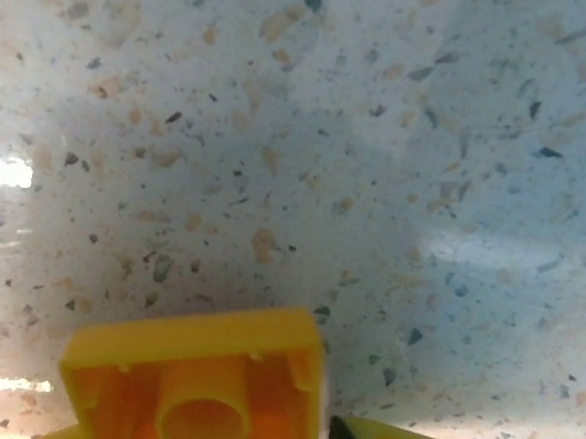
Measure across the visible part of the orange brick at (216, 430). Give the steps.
True size ≈ 3.1 cm
Endpoints: (84, 430), (318, 430)
Apparent size = 318 - 84 = 234 px
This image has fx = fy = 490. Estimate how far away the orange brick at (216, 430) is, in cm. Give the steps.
Depth = focal length * true size / apparent size = 490 * 3.1 / 234 = 6.5 cm
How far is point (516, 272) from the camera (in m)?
0.080
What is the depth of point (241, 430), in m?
0.066
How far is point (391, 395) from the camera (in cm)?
9.4
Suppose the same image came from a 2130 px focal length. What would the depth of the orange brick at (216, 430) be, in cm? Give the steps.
Depth = focal length * true size / apparent size = 2130 * 3.1 / 234 = 28.2 cm
